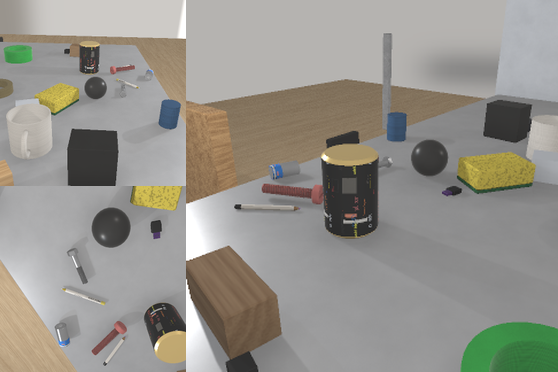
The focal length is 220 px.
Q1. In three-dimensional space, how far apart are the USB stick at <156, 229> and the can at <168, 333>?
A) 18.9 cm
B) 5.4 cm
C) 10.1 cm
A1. A

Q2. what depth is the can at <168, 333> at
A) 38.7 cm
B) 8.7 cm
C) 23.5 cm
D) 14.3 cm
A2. A

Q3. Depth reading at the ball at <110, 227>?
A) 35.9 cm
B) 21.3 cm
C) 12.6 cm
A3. A

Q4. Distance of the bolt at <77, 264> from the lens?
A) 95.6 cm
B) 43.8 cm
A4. B

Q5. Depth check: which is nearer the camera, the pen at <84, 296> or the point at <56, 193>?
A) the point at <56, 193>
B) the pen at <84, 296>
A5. A

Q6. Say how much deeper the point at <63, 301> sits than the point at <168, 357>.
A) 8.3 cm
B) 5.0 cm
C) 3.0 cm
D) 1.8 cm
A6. A

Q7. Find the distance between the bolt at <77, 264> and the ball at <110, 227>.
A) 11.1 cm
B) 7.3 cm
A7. A

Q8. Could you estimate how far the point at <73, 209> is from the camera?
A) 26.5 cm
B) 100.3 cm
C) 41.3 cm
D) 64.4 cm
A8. C

